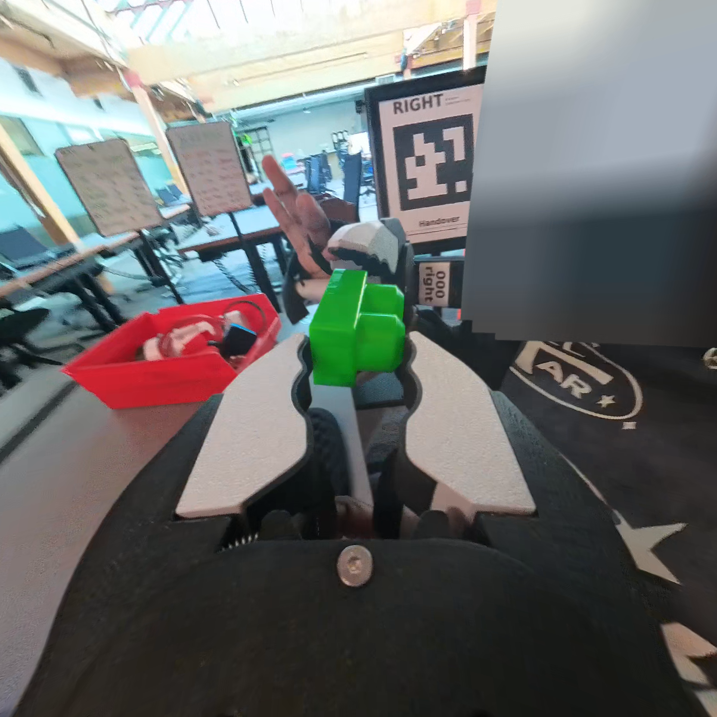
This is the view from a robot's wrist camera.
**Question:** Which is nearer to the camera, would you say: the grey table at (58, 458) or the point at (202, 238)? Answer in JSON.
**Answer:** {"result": "grey table at (58, 458)"}

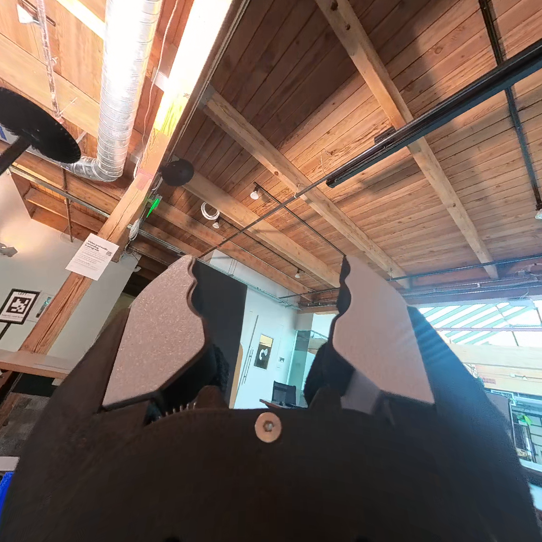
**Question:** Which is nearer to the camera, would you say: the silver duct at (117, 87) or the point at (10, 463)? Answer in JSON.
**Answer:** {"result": "point at (10, 463)"}

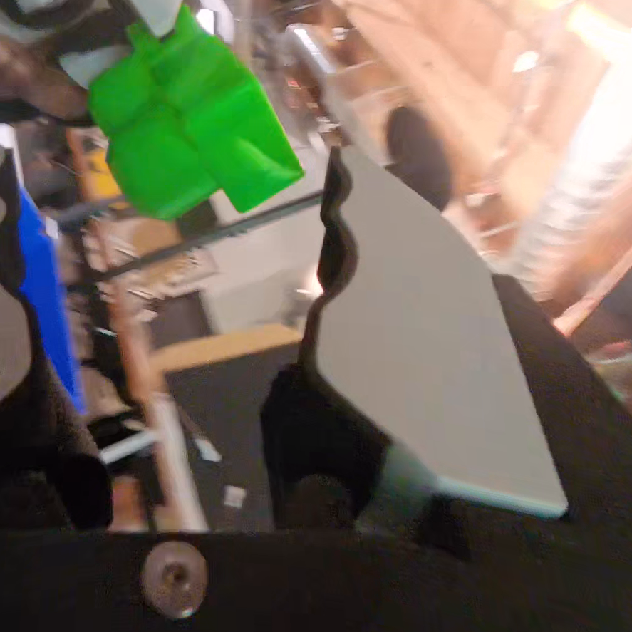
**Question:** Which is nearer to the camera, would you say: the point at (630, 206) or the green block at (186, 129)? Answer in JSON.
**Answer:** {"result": "green block at (186, 129)"}

